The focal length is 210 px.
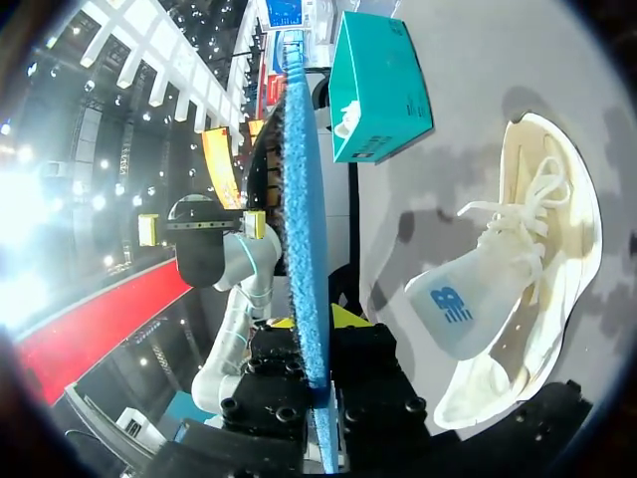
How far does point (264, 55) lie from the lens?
17.088 ft

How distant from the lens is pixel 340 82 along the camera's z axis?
1.829 ft

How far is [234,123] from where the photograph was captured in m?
5.89

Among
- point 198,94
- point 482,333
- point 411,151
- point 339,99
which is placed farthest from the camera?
point 198,94

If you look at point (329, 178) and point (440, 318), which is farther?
point (329, 178)

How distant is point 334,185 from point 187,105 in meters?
5.81

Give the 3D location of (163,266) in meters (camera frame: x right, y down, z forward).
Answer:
(-4.080, 0.944, 4.227)

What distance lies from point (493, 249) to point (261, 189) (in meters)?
2.68

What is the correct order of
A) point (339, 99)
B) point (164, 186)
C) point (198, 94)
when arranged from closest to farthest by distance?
point (339, 99) → point (164, 186) → point (198, 94)

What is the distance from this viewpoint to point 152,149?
3812 millimetres

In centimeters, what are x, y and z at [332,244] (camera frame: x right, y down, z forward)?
(12.7, 18.9, 268.8)

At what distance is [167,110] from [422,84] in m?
6.64

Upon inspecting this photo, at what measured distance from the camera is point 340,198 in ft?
8.66

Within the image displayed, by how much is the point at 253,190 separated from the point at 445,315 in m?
2.66

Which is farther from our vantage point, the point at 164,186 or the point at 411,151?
the point at 164,186

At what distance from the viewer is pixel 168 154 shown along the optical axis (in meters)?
4.38

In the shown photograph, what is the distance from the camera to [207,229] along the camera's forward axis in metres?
0.21

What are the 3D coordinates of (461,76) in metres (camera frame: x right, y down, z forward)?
(0.203, -0.225, 0.196)

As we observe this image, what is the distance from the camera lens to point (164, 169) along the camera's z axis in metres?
4.32

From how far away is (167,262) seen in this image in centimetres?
439.7

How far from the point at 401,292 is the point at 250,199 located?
2376 millimetres

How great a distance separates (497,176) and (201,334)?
7.48 meters
